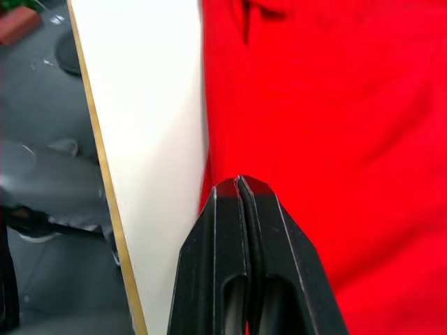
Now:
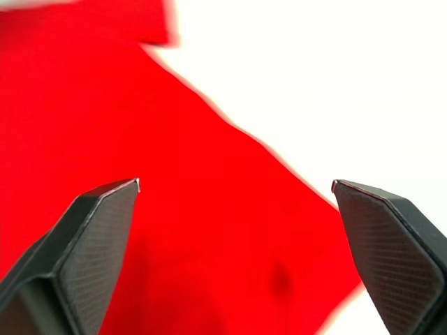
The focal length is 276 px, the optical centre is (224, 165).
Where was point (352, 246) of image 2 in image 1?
on the gripper
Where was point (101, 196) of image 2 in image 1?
on the gripper
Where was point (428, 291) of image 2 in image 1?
on the gripper
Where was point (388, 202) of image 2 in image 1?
on the gripper
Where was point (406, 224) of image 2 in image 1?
on the gripper
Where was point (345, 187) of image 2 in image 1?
on the gripper
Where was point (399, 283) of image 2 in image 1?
on the gripper
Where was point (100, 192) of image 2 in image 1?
on the gripper
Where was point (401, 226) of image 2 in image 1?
on the gripper
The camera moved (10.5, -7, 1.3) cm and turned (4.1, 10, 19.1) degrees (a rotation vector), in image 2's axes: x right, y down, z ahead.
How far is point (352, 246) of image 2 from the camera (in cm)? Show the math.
In image 1: it moves with the camera, so can't triangulate
Estimated depth ≈ 8.8 cm
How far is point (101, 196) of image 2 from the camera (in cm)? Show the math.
In image 1: it moves with the camera, so can't triangulate
Estimated depth ≈ 7.2 cm
